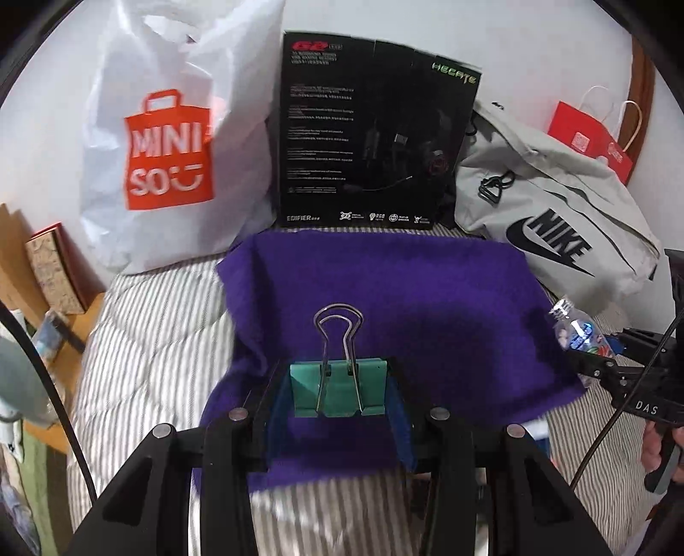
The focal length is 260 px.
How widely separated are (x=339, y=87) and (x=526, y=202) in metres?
0.256

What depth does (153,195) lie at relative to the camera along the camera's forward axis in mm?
169

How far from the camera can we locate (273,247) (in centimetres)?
24.6

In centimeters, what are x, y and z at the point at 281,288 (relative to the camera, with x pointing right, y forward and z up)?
(-5.2, 24.1, 0.8)

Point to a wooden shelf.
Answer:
(88, 320)

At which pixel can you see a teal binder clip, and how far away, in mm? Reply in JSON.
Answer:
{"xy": [338, 387], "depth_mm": 106}

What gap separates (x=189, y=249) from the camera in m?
0.234

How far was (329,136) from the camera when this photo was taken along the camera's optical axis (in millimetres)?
230

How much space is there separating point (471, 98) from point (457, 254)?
0.615ft

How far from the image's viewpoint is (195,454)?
6.0 cm

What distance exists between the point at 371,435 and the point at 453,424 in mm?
119

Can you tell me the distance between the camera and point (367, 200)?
29.6 cm

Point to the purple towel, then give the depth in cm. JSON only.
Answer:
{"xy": [385, 299], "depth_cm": 24.9}

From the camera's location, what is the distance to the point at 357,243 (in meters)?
0.260

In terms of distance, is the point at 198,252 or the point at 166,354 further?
the point at 198,252

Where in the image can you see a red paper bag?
(590, 137)

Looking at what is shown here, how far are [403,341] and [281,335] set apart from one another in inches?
4.10

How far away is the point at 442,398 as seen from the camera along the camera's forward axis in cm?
19.0

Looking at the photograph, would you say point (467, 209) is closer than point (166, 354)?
No

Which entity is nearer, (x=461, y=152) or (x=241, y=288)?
(x=241, y=288)

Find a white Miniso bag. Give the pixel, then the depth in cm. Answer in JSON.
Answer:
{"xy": [171, 141], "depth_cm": 14.3}

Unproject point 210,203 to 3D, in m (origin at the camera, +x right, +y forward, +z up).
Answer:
(-0.112, 0.202, 0.082)

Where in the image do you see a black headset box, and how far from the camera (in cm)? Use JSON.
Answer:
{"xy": [376, 141], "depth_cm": 23.9}
